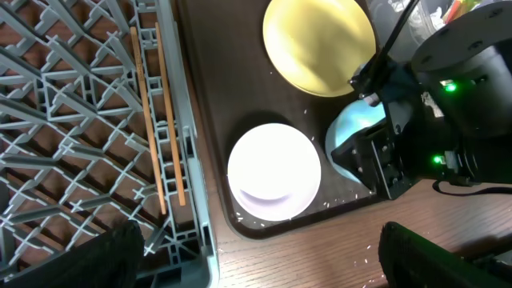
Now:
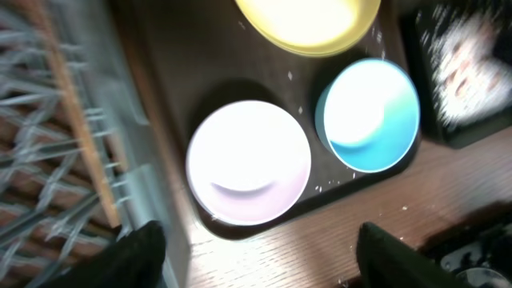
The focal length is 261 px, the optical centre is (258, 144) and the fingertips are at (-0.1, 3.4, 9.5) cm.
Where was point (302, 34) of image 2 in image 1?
[316, 83]
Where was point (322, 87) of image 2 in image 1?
[330, 122]
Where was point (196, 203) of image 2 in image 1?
[228, 204]
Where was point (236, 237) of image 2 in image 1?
[256, 237]
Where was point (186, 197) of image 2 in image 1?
[218, 200]
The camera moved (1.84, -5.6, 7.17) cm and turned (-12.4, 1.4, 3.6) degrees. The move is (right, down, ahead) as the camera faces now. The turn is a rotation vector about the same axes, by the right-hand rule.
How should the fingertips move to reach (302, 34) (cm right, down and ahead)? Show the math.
In image 1: (316, 83)
Lens distortion: small
Corrected for the turn = (316, 83) rotated by (12.4, -1.4, -3.6) degrees = (308, 16)
Shift in y = 16 − 34 = -18 px
Pixels from centre = 16 − 144 = -128 px
Depth = (focal length × move down − pixels from centre × move ahead) ÷ shift = (261 × (-5.6) − (-128) × 7.17) ÷ (-18) = (-1461.6 − (-917.76)) ÷ (-18) = -543.84 ÷ (-18) = 30.2 cm
Right of the camera = (x − centre x) × depth ÷ focal length = (302 − 258) × 30.2 ÷ 261 = 5.1 cm
Down from the camera = (y − centre y) × depth ÷ focal length = (34 − 144) × 30.2 ÷ 261 = -12.7 cm
Offset = (right, down, depth) − fingertips = (5.1, -12.7, 30.2) − (-0.1, 3.4, 9.5) = (5.2, -16.1, 20.7) cm
If I closed now, would that point be between the fingertips? no
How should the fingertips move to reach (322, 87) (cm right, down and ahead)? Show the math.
In image 1: (330, 122)
Lens distortion: small
Corrected for the turn = (330, 122) rotated by (12.4, -1.4, -3.6) degrees = (323, 59)
Shift in y = 59 − 87 = -28 px
Pixels from centre = 59 − 144 = -85 px
Depth = (focal length × move down − pixels from centre × move ahead) ÷ shift = (261 × (-5.6) − (-85) × 7.17) ÷ (-28) = (-1461.6 − (-609.45)) ÷ (-28) = -852.15 ÷ (-28) = 30.4 cm
Right of the camera = (x − centre x) × depth ÷ focal length = (322 − 258) × 30.4 ÷ 261 = 7.5 cm
Down from the camera = (y − centre y) × depth ÷ focal length = (87 − 144) × 30.4 ÷ 261 = -6.6 cm
Offset = (right, down, depth) − fingertips = (7.5, -6.6, 30.4) − (-0.1, 3.4, 9.5) = (7.6, -10.0, 20.9) cm
If I closed now, would that point be between the fingertips? no
